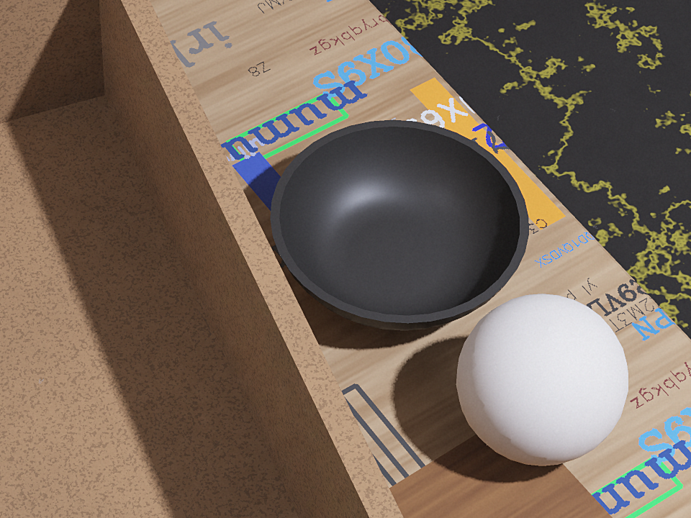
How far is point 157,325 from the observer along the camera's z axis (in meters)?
0.704

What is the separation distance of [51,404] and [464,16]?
1327 millimetres

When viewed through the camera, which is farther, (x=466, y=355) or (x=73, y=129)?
(x=73, y=129)

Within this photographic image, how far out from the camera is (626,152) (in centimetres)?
187.7

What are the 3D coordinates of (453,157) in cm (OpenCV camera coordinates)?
(3.7, -3.4, 73.2)

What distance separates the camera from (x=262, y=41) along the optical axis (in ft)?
2.581

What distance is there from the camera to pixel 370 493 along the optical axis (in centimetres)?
58.5

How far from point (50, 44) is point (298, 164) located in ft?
0.310

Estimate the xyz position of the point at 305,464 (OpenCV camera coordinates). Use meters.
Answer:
(-0.012, 0.060, 0.634)

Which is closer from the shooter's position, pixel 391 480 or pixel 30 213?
pixel 391 480

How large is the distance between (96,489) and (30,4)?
16.5 centimetres

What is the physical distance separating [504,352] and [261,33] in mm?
195

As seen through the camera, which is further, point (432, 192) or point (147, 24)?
point (432, 192)

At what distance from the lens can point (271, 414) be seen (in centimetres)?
65.7

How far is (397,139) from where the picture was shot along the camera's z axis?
0.734 meters

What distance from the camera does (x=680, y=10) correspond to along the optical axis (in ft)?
6.512

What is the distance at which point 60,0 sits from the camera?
0.718 meters
